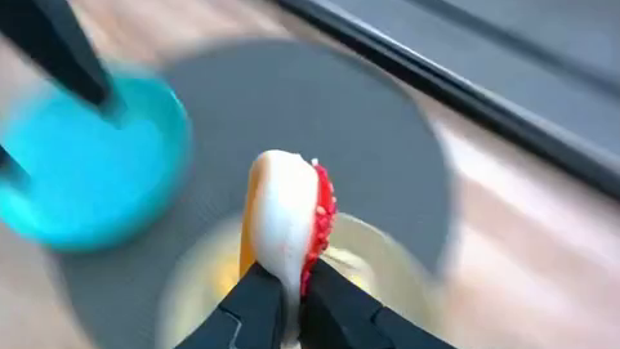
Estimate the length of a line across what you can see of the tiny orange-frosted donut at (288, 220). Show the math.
Actual size ≈ 2.0 cm
Opposite edges: (241, 241), (324, 252)
Apparent size = √((324 - 241)² + (252 - 241)²) = 84 px
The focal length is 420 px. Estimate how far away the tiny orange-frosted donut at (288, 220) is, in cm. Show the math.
Depth = focal length · actual size / apparent size = 420 · 2.0 / 84 = 10.0 cm
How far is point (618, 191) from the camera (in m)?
0.34
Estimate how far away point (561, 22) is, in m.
0.45
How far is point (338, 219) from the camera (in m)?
0.34
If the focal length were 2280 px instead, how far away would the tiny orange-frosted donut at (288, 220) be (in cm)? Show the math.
Depth = focal length · actual size / apparent size = 2280 · 2.0 / 84 = 54.3 cm
